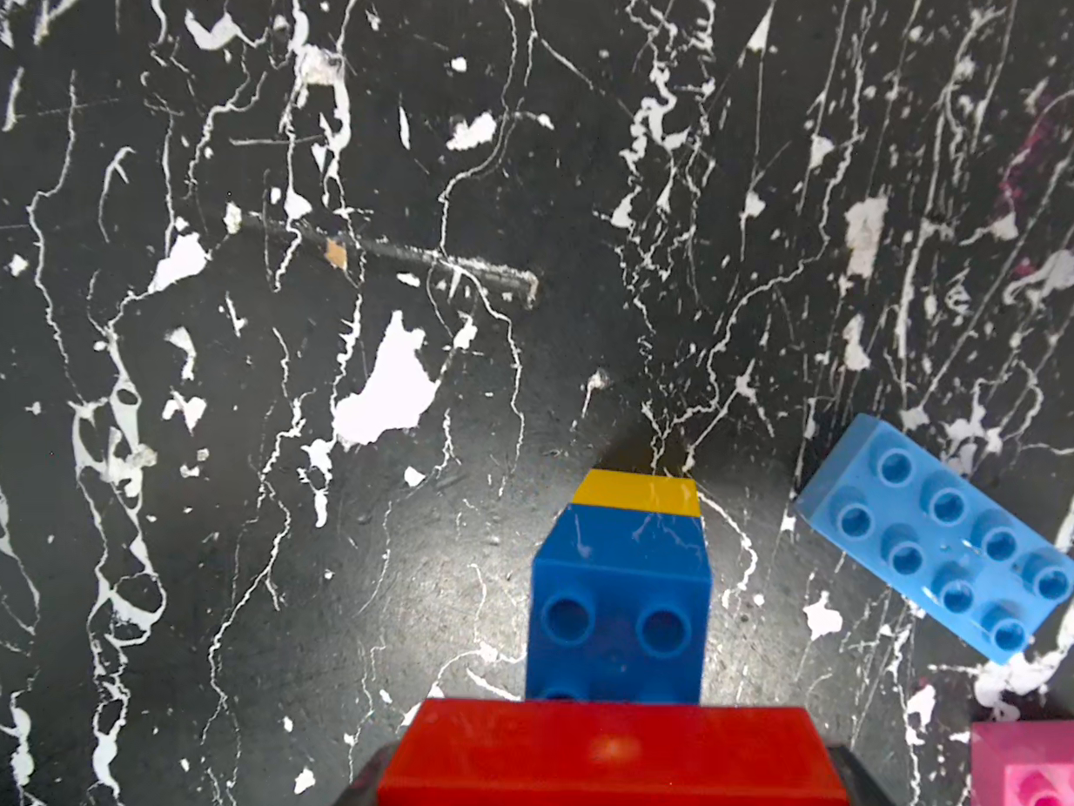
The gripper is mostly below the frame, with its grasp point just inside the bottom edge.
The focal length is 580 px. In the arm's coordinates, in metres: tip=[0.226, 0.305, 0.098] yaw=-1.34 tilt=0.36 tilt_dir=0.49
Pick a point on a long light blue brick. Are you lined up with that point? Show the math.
Long light blue brick: pixel (939, 545)
Going straight down, the gripper lands at: (625, 772)
Gap right in the image ≈ 0.076 m
Gap up in the image ≈ 0.020 m
Image right, in the arm's axes = (cos(yaw), sin(yaw)) = (cos(-1.34), sin(-1.34)) = (0.229, -0.973)
Image up, in the arm's axes = (-sin(yaw), cos(yaw)) = (0.973, 0.229)
Move = gap right × image right + gap up × image up = 0.076 × (0.229, -0.973) + 0.020 × (0.973, 0.229) = (0.037, -0.069) m
Target = tip + move = (0.226, 0.305) + (0.037, -0.069) = (0.263, 0.236) m
Distance to move = √(0.037² + (-0.069)²) = 0.078 m
Lined up (within 0.02 m)? 0.078 ≥ 0.02, so no
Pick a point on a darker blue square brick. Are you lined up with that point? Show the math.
Darker blue square brick: pixel (617, 598)
Going straight down, the gripper lands at: (625, 772)
Gap right in the image ≈ -0.003 m
Gap up in the image ≈ 0.023 m
Image right, in the arm's axes = (cos(yaw), sin(yaw)) = (cos(-1.34), sin(-1.34)) = (0.229, -0.973)
Image up, in the arm's axes = (-sin(yaw), cos(yaw)) = (0.973, 0.229)
Move = gap right × image right + gap up × image up = -0.003 × (0.229, -0.973) + 0.023 × (0.973, 0.229) = (0.022, 0.008) m
Target = tip + move = (0.226, 0.305) + (0.022, 0.008) = (0.248, 0.313) m
Distance to move = √(0.022² + 0.008²) = 0.023 m
Lined up (within 0.02 m)? 0.023 ≥ 0.02, so no
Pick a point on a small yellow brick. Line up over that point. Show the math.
Small yellow brick: pixel (634, 490)
Going straight down, the gripper lands at: (625, 772)
Gap right in the image ≈ -0.004 m
Gap up in the image ≈ 0.032 m
Image right, in the arm's axes = (cos(yaw), sin(yaw)) = (cos(-1.34), sin(-1.34)) = (0.229, -0.973)
Image up, in the arm's axes = (-sin(yaw), cos(yaw)) = (0.973, 0.229)
Move = gap right × image right + gap up × image up = -0.004 × (0.229, -0.973) + 0.032 × (0.973, 0.229) = (0.030, 0.011) m
Target = tip + move = (0.226, 0.305) + (0.030, 0.011) = (0.256, 0.316) m
Distance to move = √(0.030² + 0.011²) = 0.032 m
Lined up to begin with (within 0.02 m)? 0.032 ≥ 0.02, so no
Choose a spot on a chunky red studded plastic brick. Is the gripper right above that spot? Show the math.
Chunky red studded plastic brick: pixel (613, 762)
Going straight down, the gripper lands at: (625, 772)
Gap right in the image ≈ -0.001 m
Gap up in the image ≈ 0.010 m
Image right, in the arm's axes = (cos(yaw), sin(yaw)) = (cos(-1.34), sin(-1.34)) = (0.229, -0.973)
Image up, in the arm's axes = (-sin(yaw), cos(yaw)) = (0.973, 0.229)
Move = gap right × image right + gap up × image up = -0.001 × (0.229, -0.973) + 0.010 × (0.973, 0.229) = (0.010, 0.003) m
Target = tip + move = (0.226, 0.305) + (0.010, 0.003) = (0.236, 0.308) m
Distance to move = √(0.010² + 0.003²) = 0.010 m
Lined up (within 0.02 m)? 0.010 < 0.02, so yes
